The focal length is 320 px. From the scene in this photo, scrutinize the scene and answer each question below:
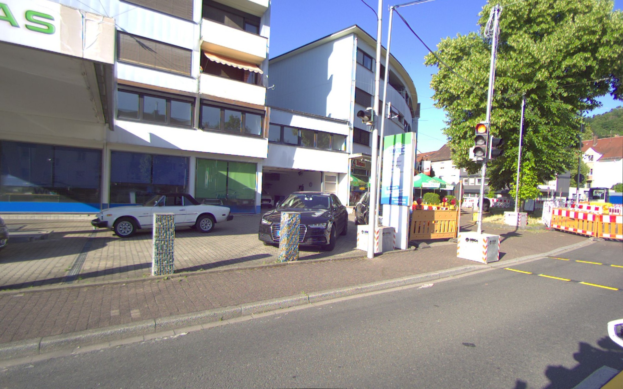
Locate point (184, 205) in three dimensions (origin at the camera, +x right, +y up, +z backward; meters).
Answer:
(-4.14, -0.26, -10.18)

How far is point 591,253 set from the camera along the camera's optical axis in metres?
9.08

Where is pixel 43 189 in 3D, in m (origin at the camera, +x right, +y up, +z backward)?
(-11.21, 0.29, -13.27)

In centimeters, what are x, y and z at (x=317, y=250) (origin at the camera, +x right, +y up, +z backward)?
(10, -126, -789)

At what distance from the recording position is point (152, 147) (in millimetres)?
15292

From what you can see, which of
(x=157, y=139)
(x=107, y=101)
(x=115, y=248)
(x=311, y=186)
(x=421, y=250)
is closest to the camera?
(x=115, y=248)

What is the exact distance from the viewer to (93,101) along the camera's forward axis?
10.3 metres

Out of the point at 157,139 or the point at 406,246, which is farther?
the point at 157,139

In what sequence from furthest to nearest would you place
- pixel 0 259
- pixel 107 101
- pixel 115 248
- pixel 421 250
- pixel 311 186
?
pixel 311 186, pixel 107 101, pixel 421 250, pixel 115 248, pixel 0 259

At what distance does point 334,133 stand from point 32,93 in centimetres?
1610

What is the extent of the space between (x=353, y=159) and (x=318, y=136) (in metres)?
3.21

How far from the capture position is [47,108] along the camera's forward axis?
37.6 feet

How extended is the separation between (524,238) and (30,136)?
19535mm

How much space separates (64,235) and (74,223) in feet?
10.2

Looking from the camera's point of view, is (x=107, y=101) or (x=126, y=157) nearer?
(x=107, y=101)

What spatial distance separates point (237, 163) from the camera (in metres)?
17.6

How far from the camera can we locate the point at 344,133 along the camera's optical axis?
21482 millimetres

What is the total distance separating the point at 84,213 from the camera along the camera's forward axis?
44.3 ft

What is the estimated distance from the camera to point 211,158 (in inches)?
666

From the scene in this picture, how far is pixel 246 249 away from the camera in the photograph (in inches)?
300

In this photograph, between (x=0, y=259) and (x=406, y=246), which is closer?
(x=0, y=259)

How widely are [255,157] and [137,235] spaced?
9.69 metres

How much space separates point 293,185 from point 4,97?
1719cm
